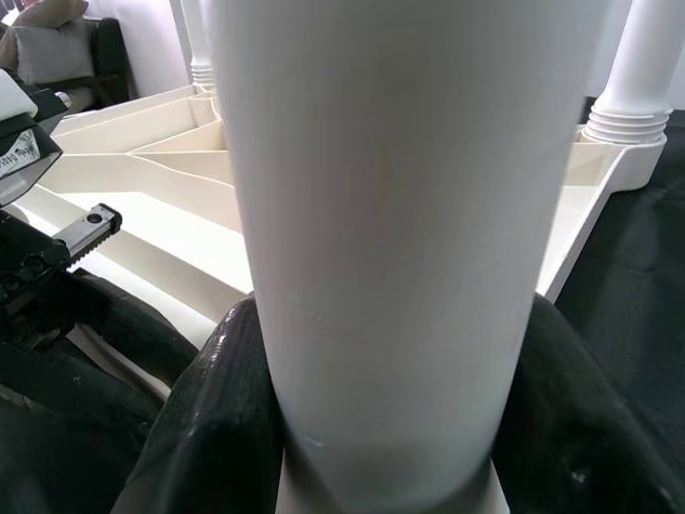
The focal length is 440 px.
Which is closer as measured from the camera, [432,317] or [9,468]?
[432,317]

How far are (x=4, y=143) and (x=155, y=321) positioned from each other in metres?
0.078

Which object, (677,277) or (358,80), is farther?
(677,277)

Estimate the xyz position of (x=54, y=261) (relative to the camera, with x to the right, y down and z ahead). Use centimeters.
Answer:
(-10.0, 0.1, 15.0)

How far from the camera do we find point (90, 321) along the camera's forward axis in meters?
0.172

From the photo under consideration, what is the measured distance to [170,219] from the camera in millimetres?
299

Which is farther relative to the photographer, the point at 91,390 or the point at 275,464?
the point at 91,390

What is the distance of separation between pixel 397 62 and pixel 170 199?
1.004 ft

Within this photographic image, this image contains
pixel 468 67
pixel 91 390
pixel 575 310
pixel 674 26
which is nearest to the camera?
pixel 468 67

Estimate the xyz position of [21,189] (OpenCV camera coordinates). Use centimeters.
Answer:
(-11.3, -2.4, 15.1)

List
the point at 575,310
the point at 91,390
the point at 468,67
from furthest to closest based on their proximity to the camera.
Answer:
the point at 575,310
the point at 91,390
the point at 468,67

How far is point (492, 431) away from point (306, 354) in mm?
29

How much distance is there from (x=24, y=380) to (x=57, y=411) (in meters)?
0.015

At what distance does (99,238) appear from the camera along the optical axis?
16.9 cm

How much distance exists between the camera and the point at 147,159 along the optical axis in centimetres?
32.4

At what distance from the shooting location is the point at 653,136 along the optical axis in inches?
12.60

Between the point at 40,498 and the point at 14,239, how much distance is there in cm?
8.6

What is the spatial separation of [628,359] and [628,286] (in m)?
0.069

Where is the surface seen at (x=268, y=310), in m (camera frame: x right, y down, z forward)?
(-0.010, 0.007, 0.057)

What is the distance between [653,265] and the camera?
265 mm

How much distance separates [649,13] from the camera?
29.7 centimetres

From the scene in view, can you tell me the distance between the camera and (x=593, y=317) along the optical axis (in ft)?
0.717

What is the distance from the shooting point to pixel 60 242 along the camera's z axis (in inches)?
6.09
